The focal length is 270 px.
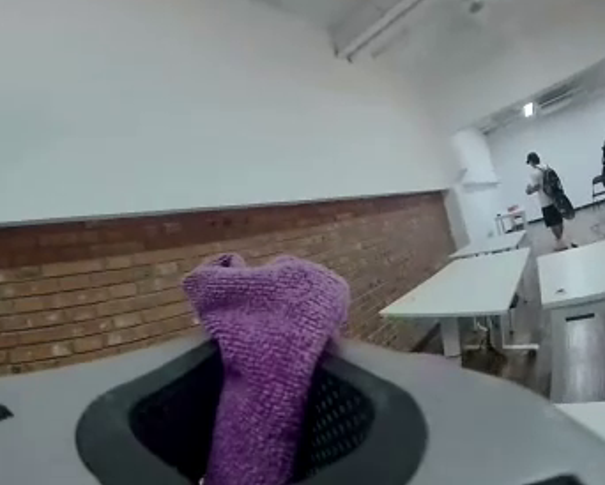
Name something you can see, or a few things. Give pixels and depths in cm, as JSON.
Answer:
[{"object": "purple cloth", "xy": [255, 351], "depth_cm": 8.2}]

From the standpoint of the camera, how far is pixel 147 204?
3.012 feet

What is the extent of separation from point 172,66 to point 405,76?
307.5cm

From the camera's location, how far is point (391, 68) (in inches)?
109.21

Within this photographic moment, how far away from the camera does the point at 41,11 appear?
0.560m

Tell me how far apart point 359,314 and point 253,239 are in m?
0.940

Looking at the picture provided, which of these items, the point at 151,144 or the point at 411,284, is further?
the point at 411,284

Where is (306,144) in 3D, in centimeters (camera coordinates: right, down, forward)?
(3.9, -60.2, 158.0)

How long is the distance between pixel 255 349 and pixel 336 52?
2650 millimetres

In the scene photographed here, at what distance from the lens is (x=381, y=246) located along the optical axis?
6.963 ft

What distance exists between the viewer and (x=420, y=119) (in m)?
2.931

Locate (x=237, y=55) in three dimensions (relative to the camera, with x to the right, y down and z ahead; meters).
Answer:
(-0.358, -1.110, 1.315)

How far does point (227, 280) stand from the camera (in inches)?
3.53

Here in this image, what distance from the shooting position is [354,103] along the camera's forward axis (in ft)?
6.695

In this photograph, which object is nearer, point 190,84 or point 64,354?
point 64,354

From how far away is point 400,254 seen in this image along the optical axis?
2310mm

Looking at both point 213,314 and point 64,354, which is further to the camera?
point 64,354

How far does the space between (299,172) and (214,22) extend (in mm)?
1094
